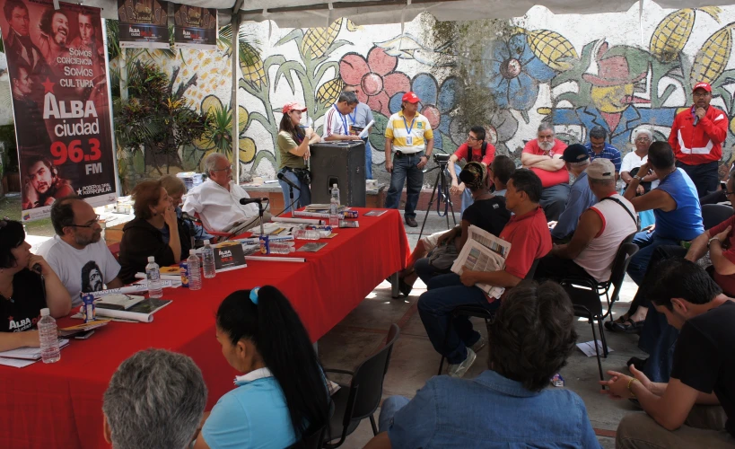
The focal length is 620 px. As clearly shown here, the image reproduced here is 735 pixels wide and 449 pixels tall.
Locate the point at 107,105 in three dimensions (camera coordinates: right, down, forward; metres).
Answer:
(-2.16, -0.99, 5.18)

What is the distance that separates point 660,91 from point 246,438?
8.72 m

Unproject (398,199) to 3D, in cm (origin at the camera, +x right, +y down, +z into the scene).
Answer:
(45, -36, 903)

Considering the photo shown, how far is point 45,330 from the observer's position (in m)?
2.54

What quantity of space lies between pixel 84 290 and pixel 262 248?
3.94 ft

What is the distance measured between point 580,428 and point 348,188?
228 inches

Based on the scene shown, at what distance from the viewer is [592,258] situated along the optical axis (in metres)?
4.46

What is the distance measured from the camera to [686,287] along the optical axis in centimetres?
260

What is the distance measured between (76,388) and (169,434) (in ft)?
3.20

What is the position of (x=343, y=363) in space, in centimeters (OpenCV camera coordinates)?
(-18, 102, 460)

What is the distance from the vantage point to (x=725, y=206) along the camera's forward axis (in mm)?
5281

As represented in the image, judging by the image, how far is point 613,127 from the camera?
9.21 metres

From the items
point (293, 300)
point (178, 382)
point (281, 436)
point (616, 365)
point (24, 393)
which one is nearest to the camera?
point (178, 382)

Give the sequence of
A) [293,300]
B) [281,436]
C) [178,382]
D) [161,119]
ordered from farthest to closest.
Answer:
[161,119], [293,300], [281,436], [178,382]

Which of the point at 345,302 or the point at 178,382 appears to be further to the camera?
the point at 345,302

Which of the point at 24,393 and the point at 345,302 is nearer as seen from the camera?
the point at 24,393

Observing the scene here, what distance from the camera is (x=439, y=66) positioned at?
9852 mm

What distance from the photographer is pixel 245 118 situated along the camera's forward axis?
11062 millimetres

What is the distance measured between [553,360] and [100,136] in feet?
14.4

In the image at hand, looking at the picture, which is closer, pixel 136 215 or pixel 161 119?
pixel 136 215

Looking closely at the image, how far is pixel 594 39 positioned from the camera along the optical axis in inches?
357

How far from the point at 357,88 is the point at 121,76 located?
4.54 meters

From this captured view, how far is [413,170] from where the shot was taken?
896cm
